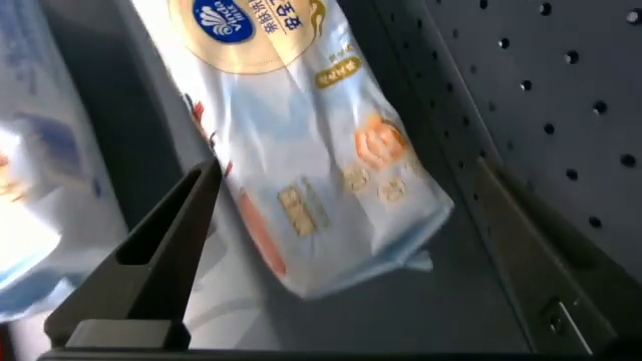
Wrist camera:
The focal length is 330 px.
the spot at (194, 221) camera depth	9.9 cm
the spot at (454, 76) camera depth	23.5 cm
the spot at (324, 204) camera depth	13.6 cm
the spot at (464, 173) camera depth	24.8 cm
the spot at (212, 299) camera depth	20.2 cm
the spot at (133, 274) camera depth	7.3 cm
